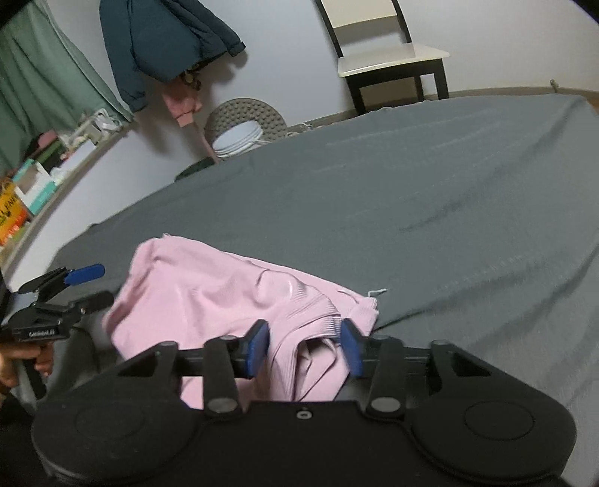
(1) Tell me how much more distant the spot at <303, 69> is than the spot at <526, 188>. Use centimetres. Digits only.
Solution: 102.8
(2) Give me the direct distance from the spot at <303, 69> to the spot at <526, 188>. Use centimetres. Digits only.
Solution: 140.4
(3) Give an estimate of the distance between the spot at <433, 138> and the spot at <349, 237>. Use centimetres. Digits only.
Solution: 17.8
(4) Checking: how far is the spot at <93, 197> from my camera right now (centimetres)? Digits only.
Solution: 87.6
